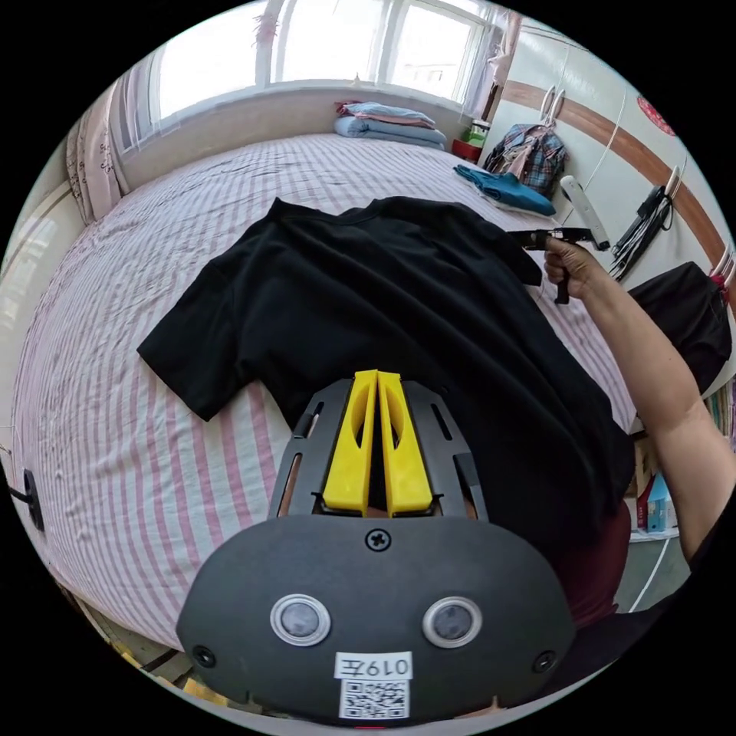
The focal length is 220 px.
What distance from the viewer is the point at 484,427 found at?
0.723 ft

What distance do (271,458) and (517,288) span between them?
0.426 metres

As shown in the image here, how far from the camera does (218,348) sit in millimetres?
222

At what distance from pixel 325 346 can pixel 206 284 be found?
9.26 inches

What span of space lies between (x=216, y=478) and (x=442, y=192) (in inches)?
34.51

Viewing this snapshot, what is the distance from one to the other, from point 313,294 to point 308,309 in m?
0.024

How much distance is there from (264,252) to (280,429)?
10.59 inches

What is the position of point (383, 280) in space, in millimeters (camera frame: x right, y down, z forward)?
(15, -118, 259)

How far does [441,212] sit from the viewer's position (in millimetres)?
346

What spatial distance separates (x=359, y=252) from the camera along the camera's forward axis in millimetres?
290

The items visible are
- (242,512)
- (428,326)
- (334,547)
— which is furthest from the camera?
(428,326)

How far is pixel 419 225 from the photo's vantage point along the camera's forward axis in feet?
1.179

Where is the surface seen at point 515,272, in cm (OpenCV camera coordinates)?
(26.3, -18.4, 31.8)

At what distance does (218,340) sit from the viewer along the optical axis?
0.227m

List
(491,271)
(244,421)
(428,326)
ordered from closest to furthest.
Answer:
(244,421), (428,326), (491,271)

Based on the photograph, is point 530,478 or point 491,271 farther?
point 491,271

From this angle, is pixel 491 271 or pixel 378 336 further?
pixel 491 271

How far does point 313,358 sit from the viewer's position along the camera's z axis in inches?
8.64

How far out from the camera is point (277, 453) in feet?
0.654

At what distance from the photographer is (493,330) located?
252 millimetres

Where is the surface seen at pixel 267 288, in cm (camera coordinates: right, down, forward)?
(-13.9, -11.4, 25.9)

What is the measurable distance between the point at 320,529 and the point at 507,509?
23.3cm

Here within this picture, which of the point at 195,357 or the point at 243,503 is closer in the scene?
the point at 243,503
